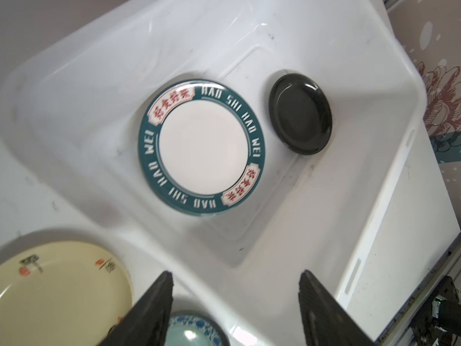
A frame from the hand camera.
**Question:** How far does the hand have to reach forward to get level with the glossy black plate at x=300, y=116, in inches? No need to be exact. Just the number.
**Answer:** 13

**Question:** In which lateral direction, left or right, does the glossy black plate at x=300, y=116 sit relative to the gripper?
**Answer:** right

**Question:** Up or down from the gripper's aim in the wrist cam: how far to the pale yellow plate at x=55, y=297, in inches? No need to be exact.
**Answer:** down: 5

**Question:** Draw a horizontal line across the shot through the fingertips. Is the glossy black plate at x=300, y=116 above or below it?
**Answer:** above

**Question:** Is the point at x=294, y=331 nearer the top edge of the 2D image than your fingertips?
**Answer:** no

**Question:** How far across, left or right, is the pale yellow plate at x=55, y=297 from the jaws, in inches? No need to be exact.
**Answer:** left: 8

